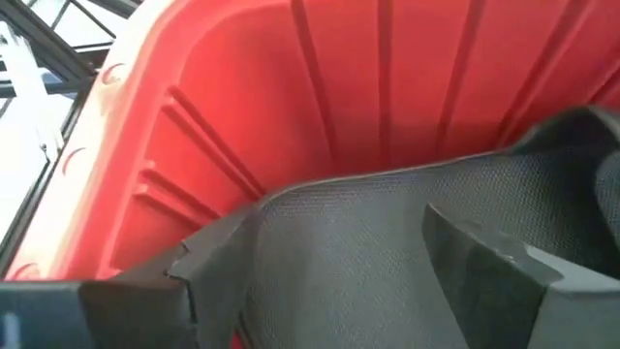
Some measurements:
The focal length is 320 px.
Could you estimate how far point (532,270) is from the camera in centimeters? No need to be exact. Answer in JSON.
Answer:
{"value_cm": 6}
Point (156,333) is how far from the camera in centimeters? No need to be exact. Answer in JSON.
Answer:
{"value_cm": 5}
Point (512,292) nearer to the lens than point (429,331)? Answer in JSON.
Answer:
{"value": true}
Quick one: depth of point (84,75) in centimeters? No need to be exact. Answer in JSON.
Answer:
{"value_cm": 42}
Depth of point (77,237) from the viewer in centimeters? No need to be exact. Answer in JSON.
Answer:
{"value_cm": 7}
